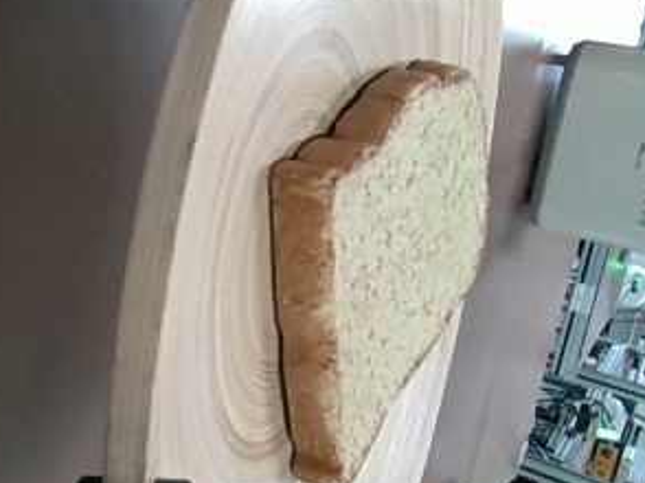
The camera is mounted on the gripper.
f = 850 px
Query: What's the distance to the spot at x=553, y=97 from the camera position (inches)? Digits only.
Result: 46.1
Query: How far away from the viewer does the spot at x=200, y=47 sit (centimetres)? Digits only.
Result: 13.5
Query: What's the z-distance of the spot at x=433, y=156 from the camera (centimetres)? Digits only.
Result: 30.3
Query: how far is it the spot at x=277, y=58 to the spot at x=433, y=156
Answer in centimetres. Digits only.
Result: 10.0
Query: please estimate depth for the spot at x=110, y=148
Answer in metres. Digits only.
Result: 0.340
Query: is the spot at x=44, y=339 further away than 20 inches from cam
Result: No
